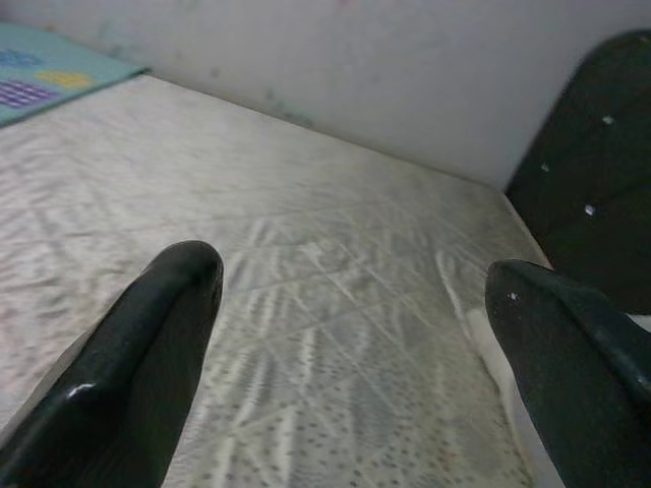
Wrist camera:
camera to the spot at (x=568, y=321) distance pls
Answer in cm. about 7.4 cm
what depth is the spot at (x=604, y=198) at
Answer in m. about 0.920 m
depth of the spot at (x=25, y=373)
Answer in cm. about 43.9 cm
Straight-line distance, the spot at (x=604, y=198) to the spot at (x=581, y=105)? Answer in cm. about 32.9 cm
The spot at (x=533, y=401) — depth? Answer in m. about 0.082 m
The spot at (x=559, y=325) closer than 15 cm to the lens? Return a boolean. true
